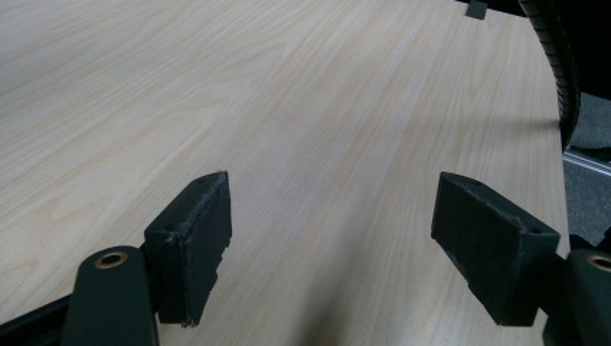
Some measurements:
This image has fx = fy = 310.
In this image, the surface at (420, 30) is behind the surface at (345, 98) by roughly 8.2 centimetres.
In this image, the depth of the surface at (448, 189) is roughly 9.4 centimetres.
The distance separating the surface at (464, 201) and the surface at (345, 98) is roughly 16.9 centimetres.
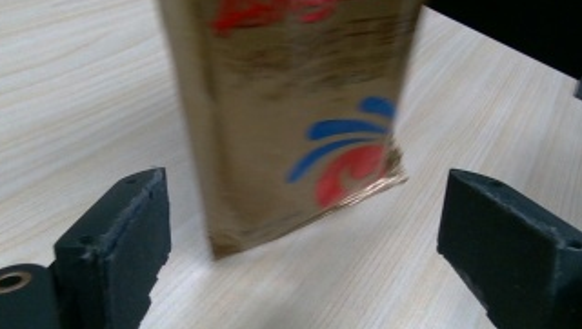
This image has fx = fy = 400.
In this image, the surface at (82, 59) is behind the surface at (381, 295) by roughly 6.0 centimetres.
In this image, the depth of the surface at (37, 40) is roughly 23.4 centimetres.
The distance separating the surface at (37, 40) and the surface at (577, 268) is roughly 27.9 centimetres.
